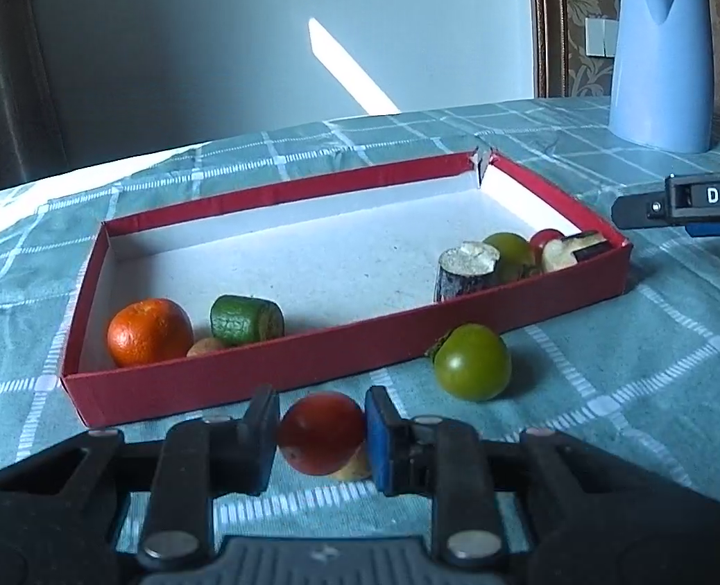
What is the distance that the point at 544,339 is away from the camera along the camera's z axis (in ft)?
0.86

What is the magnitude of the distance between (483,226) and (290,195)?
148mm

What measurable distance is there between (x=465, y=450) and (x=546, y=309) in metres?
0.19

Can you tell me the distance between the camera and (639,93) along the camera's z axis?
1.766 ft

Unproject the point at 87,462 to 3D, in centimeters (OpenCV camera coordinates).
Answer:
(-4.8, 3.1, 7.9)

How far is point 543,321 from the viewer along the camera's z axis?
10.74 inches

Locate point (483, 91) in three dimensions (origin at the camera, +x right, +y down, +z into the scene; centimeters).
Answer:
(30.0, -47.3, 114.1)

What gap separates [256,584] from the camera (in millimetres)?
54

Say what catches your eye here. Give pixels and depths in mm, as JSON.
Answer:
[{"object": "red tomato", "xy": [320, 432], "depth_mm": 134}, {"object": "red tray", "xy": [268, 369], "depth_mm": 227}, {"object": "green tomato", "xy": [474, 362], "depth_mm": 216}]

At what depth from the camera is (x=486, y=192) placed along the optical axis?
42.5 cm

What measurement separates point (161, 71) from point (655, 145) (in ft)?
3.53

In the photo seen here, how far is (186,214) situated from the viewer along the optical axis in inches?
14.39

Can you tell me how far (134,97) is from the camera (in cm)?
113.3

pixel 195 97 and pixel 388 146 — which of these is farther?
pixel 195 97

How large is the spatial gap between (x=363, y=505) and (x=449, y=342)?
8.1cm

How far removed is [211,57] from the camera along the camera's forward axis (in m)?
1.10

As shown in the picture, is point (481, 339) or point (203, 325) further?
point (203, 325)

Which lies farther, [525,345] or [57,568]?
[525,345]
